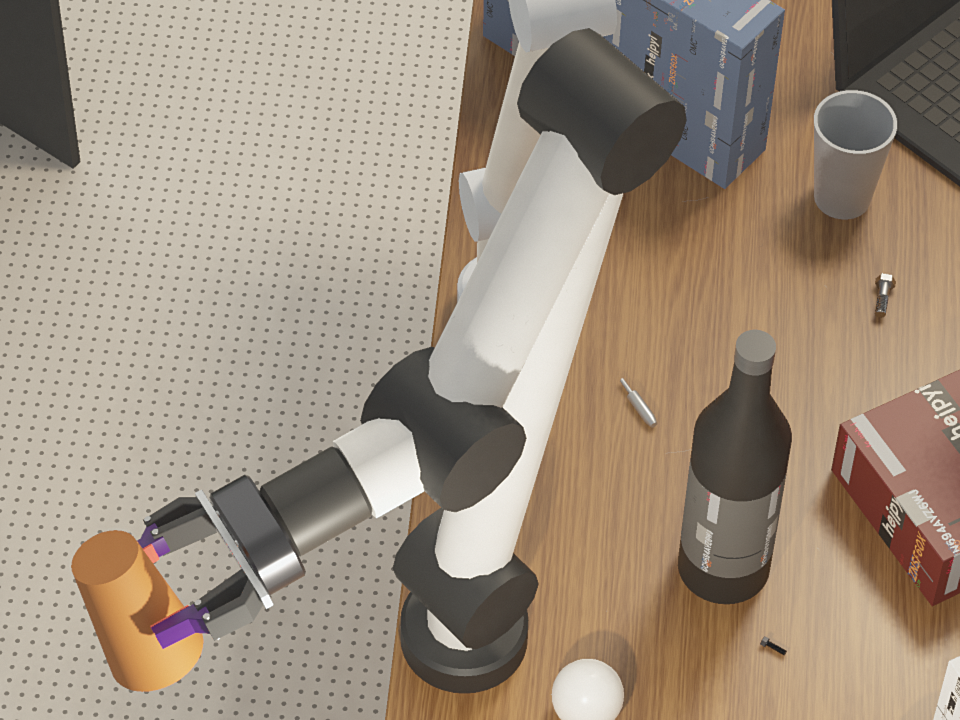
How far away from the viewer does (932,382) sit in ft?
8.475

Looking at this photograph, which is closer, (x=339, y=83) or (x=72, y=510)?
(x=72, y=510)

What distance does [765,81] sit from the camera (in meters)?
2.725

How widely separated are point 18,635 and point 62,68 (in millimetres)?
696

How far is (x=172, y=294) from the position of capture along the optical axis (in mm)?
3718

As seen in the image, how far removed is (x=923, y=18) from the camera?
2.885 metres

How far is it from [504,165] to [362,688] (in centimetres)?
106.9

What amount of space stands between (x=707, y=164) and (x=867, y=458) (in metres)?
0.373

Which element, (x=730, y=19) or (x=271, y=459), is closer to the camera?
(x=730, y=19)

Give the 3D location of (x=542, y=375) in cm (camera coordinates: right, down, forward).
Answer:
(4.5, 1.1, 223.4)

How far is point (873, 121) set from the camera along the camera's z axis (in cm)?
273.9

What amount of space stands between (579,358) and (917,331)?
0.296 m

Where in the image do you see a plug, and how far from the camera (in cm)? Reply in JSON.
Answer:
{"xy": [640, 405], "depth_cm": 263.6}

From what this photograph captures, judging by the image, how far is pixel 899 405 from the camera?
8.427 feet

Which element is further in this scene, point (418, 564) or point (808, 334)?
point (808, 334)

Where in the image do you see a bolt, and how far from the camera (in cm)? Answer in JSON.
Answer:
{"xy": [883, 293], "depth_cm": 270.8}

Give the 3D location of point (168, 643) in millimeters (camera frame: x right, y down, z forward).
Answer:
(-207, 188, 2069)

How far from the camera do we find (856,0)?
2792 millimetres

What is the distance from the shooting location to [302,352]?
3670 millimetres
